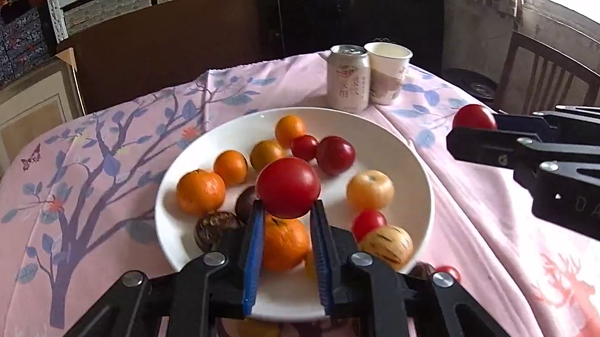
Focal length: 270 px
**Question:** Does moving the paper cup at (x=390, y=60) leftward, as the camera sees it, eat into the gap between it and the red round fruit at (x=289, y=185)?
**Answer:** yes

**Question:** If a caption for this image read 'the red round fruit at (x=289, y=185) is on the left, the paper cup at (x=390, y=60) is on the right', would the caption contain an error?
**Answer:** no

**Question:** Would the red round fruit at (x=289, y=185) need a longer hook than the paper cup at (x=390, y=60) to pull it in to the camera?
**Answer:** no

